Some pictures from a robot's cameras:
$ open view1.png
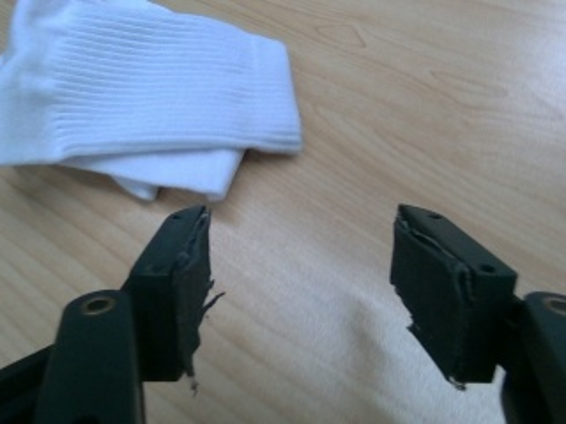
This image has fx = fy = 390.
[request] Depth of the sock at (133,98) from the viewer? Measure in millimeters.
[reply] About 170 mm
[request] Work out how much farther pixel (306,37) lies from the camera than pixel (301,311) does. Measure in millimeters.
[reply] About 69 mm
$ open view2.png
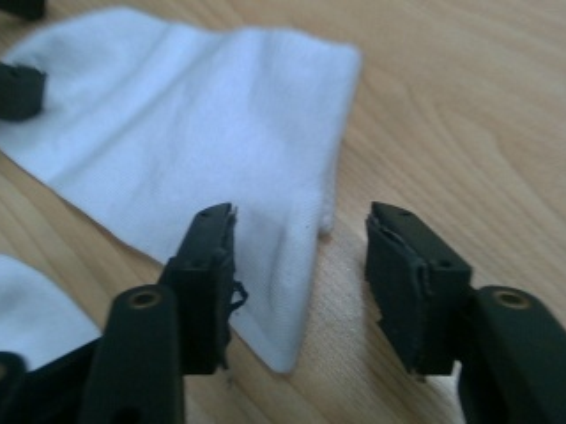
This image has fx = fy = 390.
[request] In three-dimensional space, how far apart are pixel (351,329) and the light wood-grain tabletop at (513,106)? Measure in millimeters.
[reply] About 95 mm
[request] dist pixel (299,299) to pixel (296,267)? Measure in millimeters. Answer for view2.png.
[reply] About 9 mm
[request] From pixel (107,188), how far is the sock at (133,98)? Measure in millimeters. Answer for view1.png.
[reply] About 43 mm
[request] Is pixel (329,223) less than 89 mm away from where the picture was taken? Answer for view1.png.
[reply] No
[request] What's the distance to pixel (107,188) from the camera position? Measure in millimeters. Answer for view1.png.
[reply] About 176 mm
